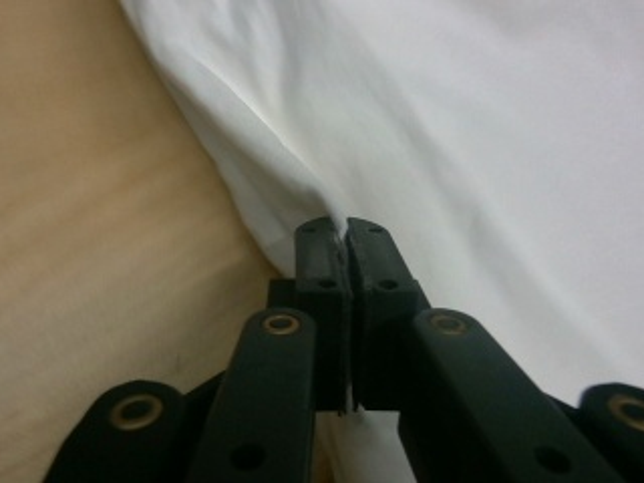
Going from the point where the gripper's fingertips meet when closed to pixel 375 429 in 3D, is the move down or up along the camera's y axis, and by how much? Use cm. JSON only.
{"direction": "down", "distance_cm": 4.3}

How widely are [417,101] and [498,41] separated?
69 millimetres

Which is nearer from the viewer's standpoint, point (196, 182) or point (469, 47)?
point (196, 182)

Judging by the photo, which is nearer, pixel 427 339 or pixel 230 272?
pixel 427 339

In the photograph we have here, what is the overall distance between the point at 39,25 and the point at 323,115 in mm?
113

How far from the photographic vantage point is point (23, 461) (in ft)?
0.333

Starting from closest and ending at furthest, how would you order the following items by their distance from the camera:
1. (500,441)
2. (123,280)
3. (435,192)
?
(500,441) → (123,280) → (435,192)

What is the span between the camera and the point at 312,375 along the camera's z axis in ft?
0.206

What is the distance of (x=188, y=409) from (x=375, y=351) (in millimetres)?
37

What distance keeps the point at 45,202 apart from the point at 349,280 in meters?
0.099

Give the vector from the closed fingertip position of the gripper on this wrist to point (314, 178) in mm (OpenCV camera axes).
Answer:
(-1, -14, 20)

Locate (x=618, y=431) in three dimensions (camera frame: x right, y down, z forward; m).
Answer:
(0.037, 0.024, 0.057)

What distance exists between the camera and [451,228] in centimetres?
16.5

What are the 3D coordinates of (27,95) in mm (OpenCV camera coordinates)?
(-101, -50, 143)

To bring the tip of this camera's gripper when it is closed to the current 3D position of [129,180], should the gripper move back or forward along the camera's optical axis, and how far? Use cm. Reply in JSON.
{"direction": "forward", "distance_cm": 3.0}

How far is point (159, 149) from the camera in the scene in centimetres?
14.6

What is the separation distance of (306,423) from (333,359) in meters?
0.029

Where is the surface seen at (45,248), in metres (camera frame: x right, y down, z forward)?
(-0.081, 0.002, 0.123)

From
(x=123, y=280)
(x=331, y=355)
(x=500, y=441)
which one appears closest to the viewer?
(x=500, y=441)

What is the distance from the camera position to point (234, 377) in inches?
2.39

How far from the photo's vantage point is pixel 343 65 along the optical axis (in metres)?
0.173

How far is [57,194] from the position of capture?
0.130 metres

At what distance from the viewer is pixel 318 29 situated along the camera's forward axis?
175 millimetres

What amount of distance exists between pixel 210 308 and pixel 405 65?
0.130 meters

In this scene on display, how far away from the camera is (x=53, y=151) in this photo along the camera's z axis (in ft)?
0.446

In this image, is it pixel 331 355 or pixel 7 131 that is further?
pixel 7 131

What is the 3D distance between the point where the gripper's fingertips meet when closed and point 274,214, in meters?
0.027
